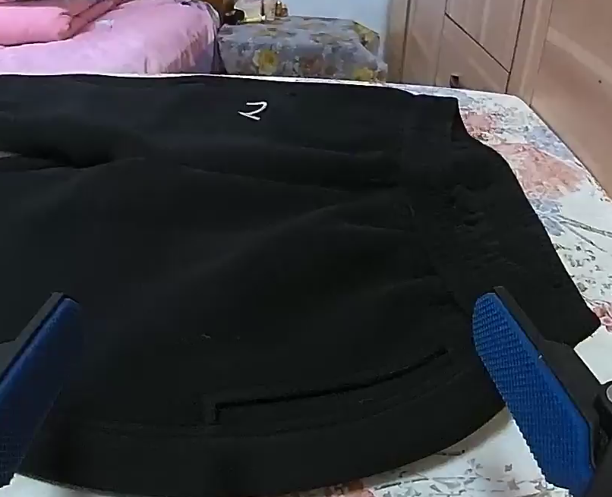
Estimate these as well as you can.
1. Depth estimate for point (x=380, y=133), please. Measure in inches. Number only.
16.2
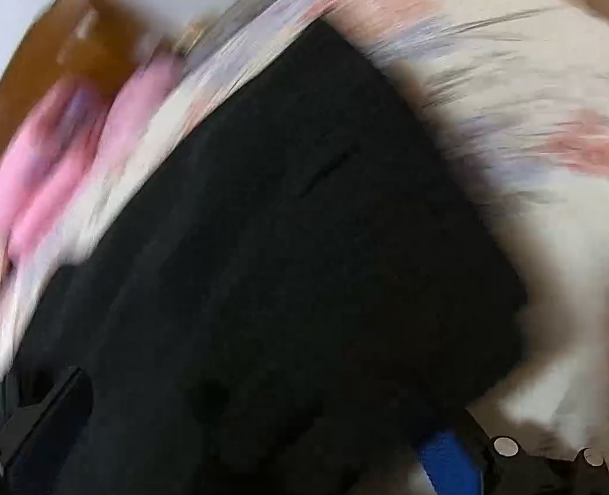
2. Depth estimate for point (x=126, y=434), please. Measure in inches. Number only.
6.6
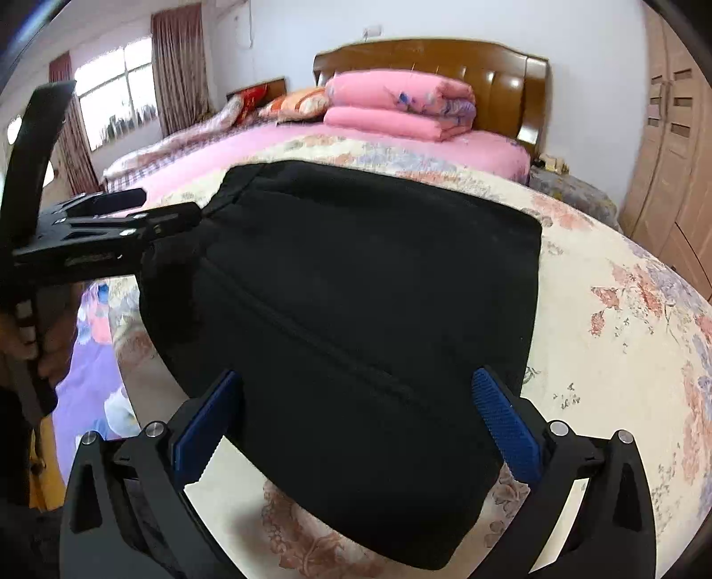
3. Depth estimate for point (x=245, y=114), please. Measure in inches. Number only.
91.2
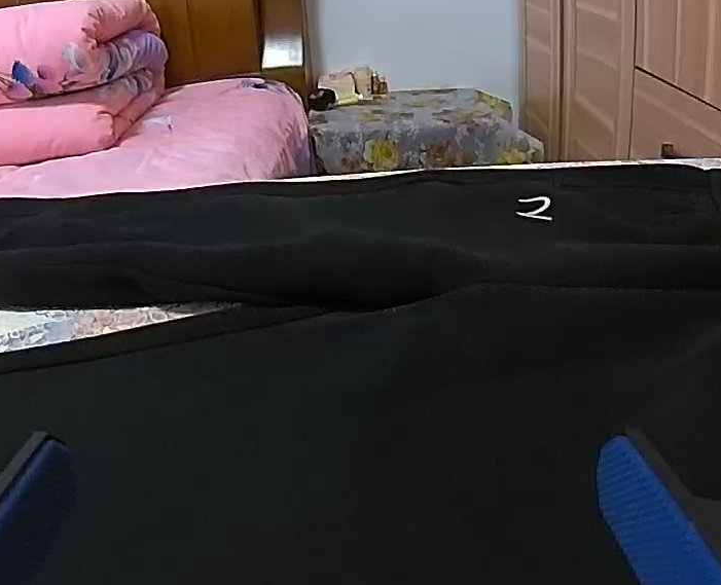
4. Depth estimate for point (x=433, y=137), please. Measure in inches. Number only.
57.7
